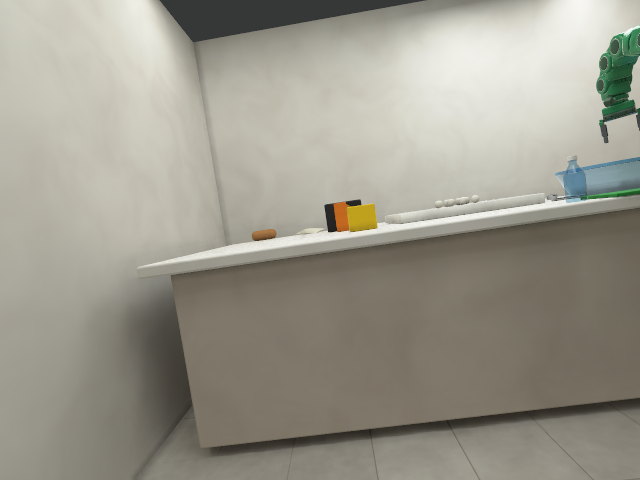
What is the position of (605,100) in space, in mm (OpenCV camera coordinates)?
(1081, -528, 1275)

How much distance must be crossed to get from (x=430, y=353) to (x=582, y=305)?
61.4 centimetres

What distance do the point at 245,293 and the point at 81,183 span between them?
2.501 ft

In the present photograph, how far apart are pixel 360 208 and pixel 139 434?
1373 millimetres

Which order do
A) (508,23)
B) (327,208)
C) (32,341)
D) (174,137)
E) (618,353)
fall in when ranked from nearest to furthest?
(32,341)
(618,353)
(327,208)
(174,137)
(508,23)

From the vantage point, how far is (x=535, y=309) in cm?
131.9

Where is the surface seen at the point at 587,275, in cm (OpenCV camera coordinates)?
(103.5, 13.7, 130.3)

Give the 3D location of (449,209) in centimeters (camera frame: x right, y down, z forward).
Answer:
(64.4, -15.2, 167.4)

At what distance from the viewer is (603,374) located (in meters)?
1.32

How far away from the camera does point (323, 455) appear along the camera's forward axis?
1340mm

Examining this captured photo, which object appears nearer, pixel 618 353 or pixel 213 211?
pixel 618 353

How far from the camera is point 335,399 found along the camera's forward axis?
4.513ft

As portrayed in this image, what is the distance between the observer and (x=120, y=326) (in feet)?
4.62

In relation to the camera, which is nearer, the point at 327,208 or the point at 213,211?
the point at 327,208

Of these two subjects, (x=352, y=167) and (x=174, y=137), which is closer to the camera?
(x=174, y=137)

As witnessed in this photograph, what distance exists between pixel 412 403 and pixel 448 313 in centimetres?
39.5

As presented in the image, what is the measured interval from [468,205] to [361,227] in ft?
1.83

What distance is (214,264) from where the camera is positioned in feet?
4.28

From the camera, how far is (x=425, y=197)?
278.6 centimetres

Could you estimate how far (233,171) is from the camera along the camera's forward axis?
284.3cm

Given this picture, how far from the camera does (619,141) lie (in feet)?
8.84

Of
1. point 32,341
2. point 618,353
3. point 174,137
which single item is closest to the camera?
point 32,341

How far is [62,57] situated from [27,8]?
0.17 m
